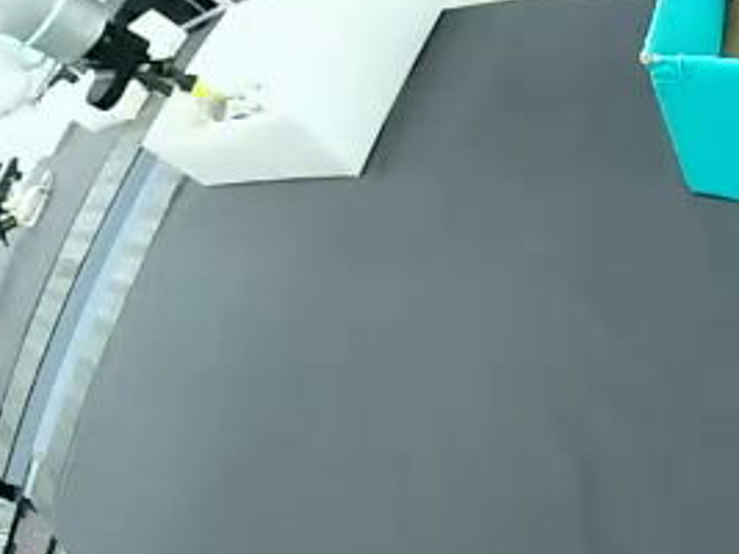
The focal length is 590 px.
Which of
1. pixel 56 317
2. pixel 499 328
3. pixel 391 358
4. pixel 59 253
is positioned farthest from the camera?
pixel 59 253

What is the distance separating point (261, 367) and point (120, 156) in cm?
102.7

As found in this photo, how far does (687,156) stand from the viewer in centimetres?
40.3

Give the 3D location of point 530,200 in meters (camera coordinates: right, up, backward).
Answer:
(0.150, 0.077, -0.539)

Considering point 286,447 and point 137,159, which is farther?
point 137,159

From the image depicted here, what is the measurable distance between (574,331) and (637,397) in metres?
0.080

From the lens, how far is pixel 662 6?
351 millimetres

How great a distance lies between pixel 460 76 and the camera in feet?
2.262

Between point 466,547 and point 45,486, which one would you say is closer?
point 466,547

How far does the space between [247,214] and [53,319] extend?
2.424 feet

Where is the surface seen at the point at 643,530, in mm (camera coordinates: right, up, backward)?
(193, -167, -344)

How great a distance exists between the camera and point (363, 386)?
56.0 cm

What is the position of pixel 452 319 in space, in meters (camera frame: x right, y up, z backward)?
(0.076, -0.039, -0.531)

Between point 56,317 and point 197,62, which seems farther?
point 56,317

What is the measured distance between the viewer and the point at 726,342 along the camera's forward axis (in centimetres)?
37.0

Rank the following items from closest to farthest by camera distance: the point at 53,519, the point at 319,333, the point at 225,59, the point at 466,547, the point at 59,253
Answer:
1. the point at 466,547
2. the point at 319,333
3. the point at 225,59
4. the point at 53,519
5. the point at 59,253

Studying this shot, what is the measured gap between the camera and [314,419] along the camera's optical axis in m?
0.580

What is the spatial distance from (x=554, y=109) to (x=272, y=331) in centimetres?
40.6

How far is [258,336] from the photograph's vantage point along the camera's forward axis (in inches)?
27.50

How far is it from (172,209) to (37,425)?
66.7 centimetres

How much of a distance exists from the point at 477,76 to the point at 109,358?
0.747 meters

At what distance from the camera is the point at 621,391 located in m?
0.403

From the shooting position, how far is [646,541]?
0.339 m
